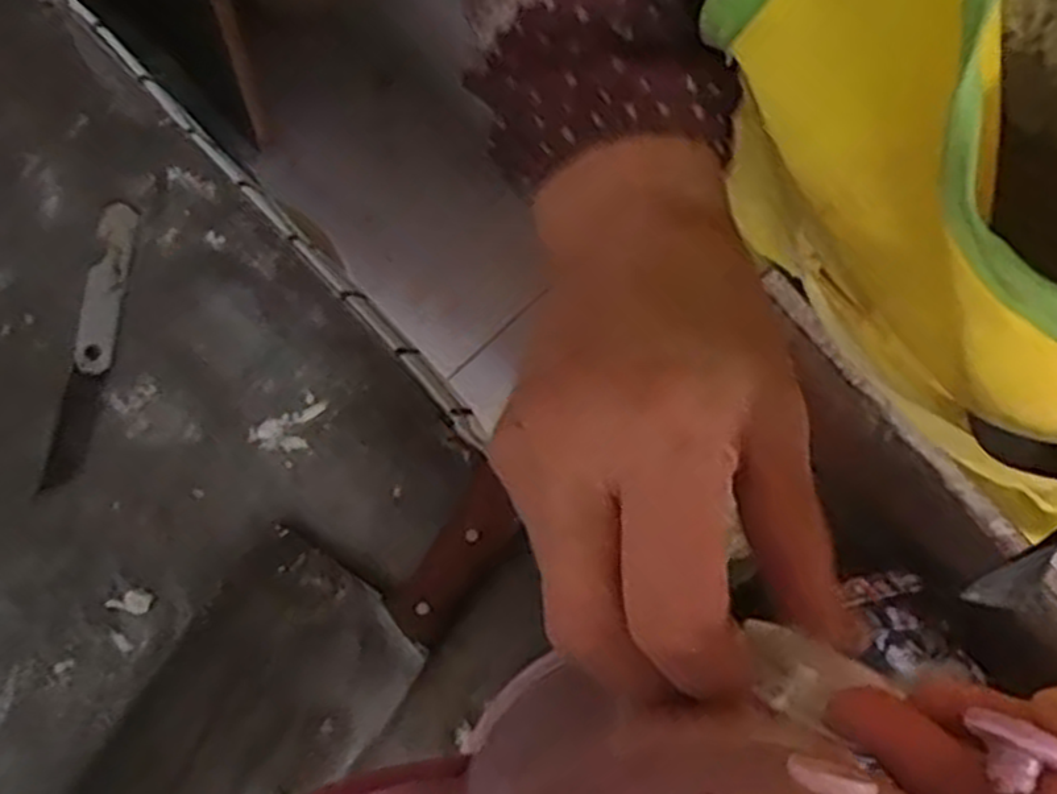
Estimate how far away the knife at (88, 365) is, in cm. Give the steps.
Opposite edges: (125, 202), (58, 486)
True size across the view ≈ 14.6 cm
Size in pixels = √((125 − 58)² + (486 − 202)²) = 292 px
Focal length ≈ 970 px
Depth = focal length × true size / size in pixels = 970 × 14.6 / 292 = 48.5 cm
